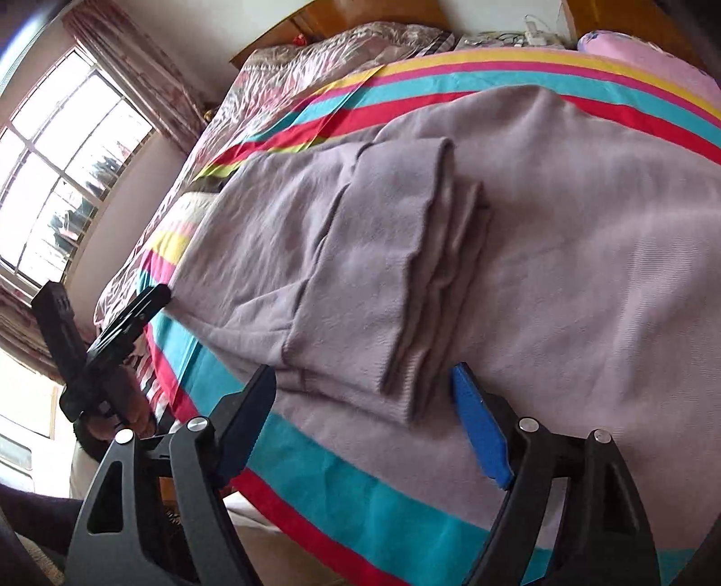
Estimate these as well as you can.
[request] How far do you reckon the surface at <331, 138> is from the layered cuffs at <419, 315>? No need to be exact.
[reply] Around 27 centimeters
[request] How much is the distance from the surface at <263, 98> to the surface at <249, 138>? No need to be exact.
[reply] Around 111 centimeters
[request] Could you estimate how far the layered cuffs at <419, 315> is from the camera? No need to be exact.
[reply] Around 12 centimeters
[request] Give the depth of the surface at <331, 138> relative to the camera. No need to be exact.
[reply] Around 30 centimeters
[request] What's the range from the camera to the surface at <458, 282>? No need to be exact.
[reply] Around 13 centimeters
